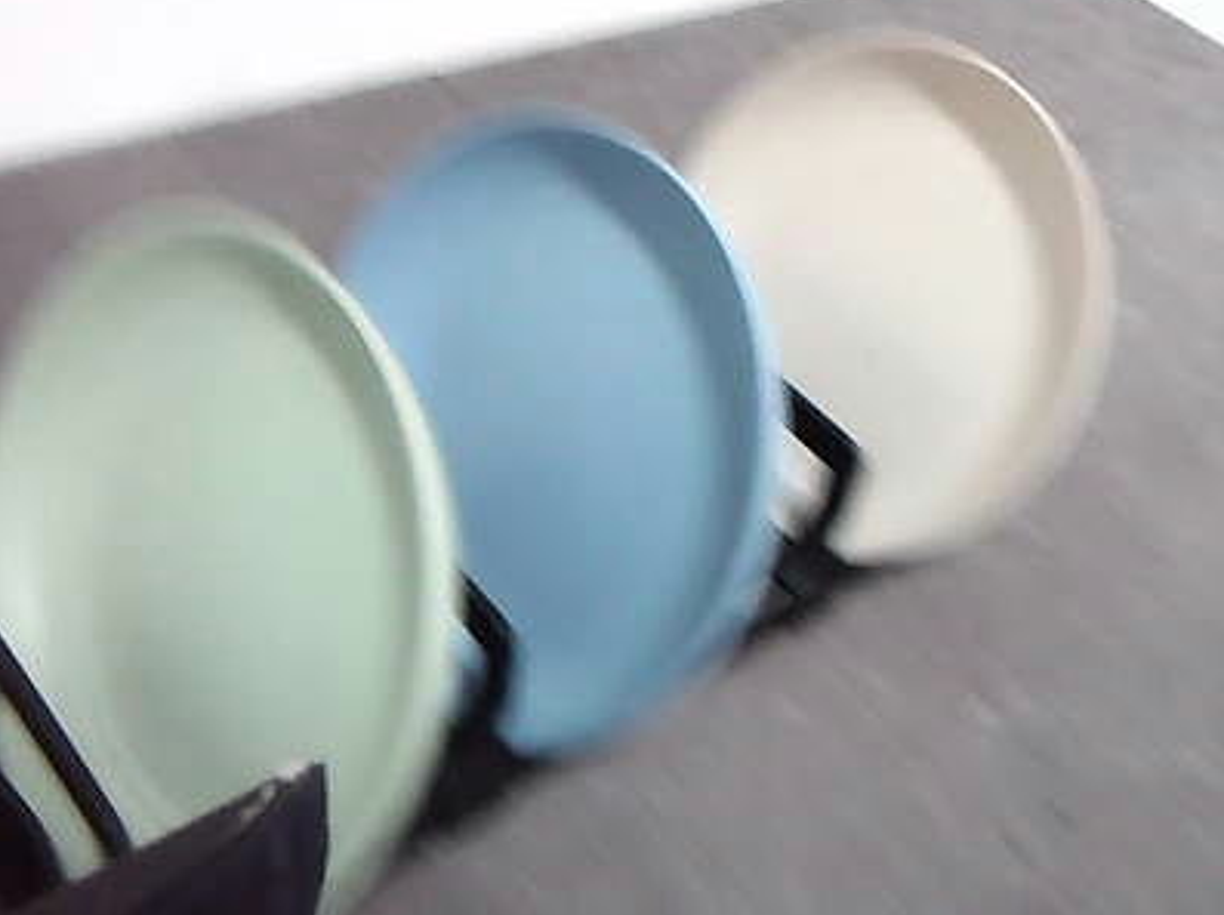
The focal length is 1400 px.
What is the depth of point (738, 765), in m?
0.503
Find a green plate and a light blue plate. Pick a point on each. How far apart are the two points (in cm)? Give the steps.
Green plate: at (211, 519), depth ≈ 43.2 cm
Light blue plate: at (547, 275), depth ≈ 47.5 cm
Difference across the image ≈ 12.6 cm
Depth difference = 47.5 - 43.2 = 4.3 cm
Total distance = sqrt(difference across the image^2 + depth difference^2) = sqrt(12.6^2 + 4.3^2) = 13.3 cm
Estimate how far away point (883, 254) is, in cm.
57.0
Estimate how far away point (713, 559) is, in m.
0.425
